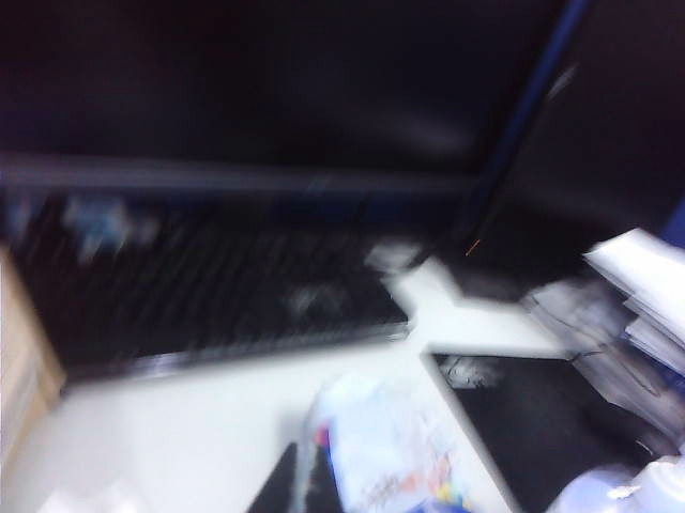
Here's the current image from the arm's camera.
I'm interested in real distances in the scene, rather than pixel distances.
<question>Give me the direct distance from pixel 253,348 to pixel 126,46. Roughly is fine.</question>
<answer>The real-world distance between pixel 253,348 and pixel 126,46 is approximately 26 centimetres.</answer>
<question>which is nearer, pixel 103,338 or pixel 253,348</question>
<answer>In the depth comparison of pixel 103,338 and pixel 253,348, the closer one is pixel 103,338.</answer>
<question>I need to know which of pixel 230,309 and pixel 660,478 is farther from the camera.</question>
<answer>Seen from the camera, of pixel 230,309 and pixel 660,478 the further one is pixel 230,309.</answer>
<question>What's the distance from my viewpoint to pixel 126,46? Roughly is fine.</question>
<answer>Relative to the camera, pixel 126,46 sits at a depth of 31 centimetres.</answer>
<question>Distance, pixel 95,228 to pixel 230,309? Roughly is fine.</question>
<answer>Between pixel 95,228 and pixel 230,309, the distance is 17 centimetres.</answer>
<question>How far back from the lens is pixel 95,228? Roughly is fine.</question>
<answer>Pixel 95,228 is at a depth of 48 centimetres.</answer>
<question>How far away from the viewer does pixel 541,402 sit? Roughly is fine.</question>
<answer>The estimated depth of pixel 541,402 from the camera is 56 centimetres.</answer>
